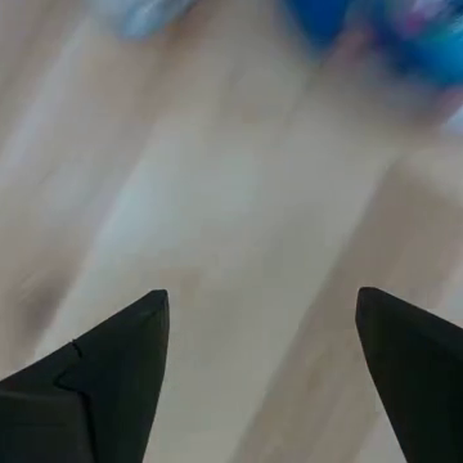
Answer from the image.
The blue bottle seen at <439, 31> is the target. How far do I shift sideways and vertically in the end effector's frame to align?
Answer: 0.068 metres right, then 0.074 metres up
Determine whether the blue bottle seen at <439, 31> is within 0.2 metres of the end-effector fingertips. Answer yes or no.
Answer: yes
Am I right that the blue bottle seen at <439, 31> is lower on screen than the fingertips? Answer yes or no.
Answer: no
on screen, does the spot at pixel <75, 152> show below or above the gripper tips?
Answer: above
